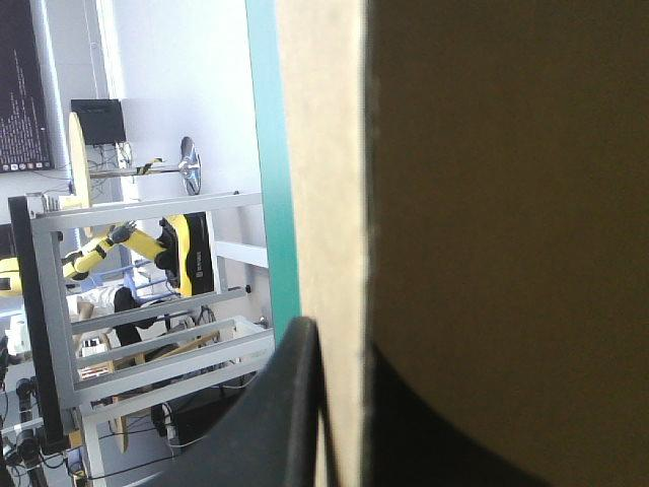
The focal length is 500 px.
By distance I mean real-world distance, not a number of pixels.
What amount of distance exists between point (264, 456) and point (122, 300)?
348.1cm

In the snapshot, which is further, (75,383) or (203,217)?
(203,217)

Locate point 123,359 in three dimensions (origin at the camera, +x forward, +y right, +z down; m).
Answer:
(2.688, -1.048, 0.752)

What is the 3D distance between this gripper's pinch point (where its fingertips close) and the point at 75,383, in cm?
175.4

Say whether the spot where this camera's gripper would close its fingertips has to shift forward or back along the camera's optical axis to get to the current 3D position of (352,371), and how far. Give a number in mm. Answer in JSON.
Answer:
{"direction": "back", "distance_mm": 38}

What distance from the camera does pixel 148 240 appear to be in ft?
10.825

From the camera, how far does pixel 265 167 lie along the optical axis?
1.930 ft

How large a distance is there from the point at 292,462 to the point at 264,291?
2.443 m

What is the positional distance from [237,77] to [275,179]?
2165 mm

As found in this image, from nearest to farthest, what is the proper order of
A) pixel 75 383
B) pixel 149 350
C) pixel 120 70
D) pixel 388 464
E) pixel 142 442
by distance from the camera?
pixel 388 464 → pixel 75 383 → pixel 142 442 → pixel 149 350 → pixel 120 70

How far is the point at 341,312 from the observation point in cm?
8.9

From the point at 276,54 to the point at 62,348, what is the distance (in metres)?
1.392

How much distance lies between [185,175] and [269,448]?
352.4cm

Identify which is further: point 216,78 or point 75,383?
point 216,78

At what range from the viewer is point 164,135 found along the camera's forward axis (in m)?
3.876

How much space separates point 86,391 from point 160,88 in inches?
107.40

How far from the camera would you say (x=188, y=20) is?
313.8cm

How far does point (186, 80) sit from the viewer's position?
3.302m

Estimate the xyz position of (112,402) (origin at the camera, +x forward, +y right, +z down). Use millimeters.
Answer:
(1820, -748, 661)

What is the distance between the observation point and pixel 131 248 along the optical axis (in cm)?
325.4

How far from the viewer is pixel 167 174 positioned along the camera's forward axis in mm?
3839

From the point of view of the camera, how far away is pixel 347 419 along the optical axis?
8.5 cm

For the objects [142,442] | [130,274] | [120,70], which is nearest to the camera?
[142,442]

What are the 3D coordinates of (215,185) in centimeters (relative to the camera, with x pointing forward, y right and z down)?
(304.8, -63.8, -20.3)

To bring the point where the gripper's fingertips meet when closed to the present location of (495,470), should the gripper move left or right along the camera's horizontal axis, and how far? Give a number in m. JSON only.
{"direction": "right", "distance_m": 0.019}

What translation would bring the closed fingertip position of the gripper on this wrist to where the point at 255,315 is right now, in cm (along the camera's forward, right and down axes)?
(249.1, -34.2, 47.2)

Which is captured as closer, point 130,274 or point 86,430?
point 86,430
